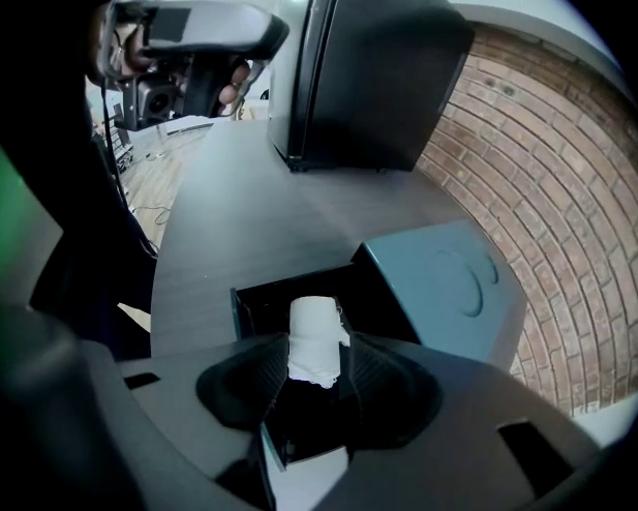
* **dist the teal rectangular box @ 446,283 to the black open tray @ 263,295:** 17.8 centimetres
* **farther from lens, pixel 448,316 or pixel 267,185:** Pixel 267,185
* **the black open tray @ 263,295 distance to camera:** 13.5 centimetres
